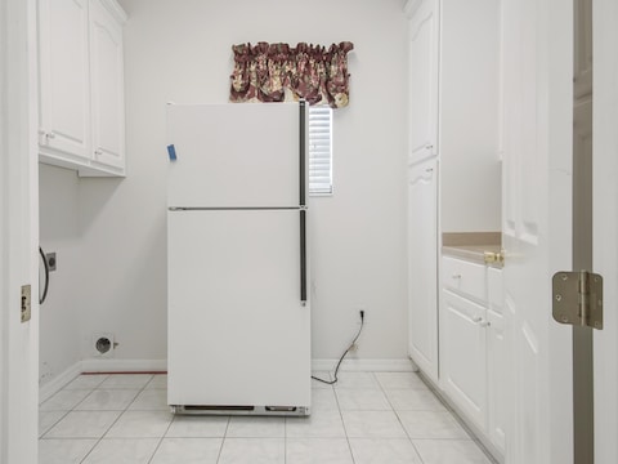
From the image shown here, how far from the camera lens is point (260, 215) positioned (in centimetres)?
199

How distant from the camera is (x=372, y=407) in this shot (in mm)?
2193

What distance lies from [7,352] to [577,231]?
2.85 ft

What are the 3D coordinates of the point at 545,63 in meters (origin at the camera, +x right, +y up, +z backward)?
(0.38, 0.27, -0.66)

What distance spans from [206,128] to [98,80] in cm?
84

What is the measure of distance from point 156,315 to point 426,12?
8.62 ft

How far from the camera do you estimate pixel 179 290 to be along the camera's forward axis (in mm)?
1981

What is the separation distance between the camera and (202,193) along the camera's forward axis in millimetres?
1976

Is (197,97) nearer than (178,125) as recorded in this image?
No

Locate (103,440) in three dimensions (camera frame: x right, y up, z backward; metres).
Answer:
(-0.99, -1.00, -1.78)

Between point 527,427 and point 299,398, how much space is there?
4.74 ft

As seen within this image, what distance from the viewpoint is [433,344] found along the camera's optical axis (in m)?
2.27

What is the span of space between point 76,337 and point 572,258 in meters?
2.86

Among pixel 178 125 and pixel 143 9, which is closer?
pixel 178 125

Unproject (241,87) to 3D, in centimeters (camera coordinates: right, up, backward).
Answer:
(-47, 99, -259)

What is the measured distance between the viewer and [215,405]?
6.59ft

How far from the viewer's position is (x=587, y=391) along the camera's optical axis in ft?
2.22

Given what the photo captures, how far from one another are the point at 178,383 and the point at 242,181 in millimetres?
1115

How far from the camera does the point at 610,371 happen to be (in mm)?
563

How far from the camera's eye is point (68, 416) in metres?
1.99

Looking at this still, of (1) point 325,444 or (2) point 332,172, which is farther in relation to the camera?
(2) point 332,172
